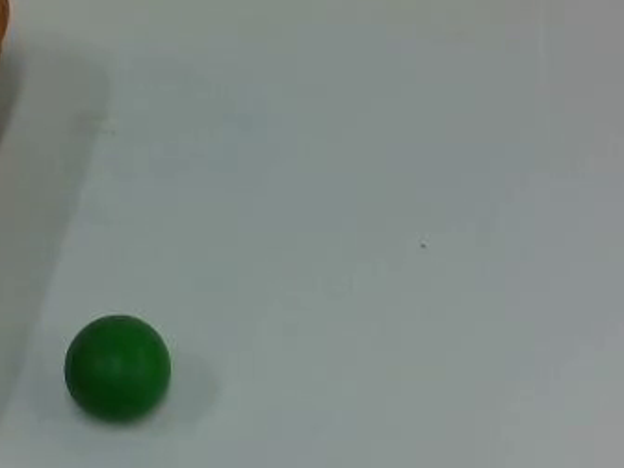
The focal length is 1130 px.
Q1. A vertical line starts at the photo's centre and slides sideways. To cross the green ball before reaching a side edge, which way should it slide, right or left?
A1. left

Q2. Suppose a robot drags the green ball a little to the right. Relative to the image, is that away from the centre or toward the centre?
A2. toward the centre

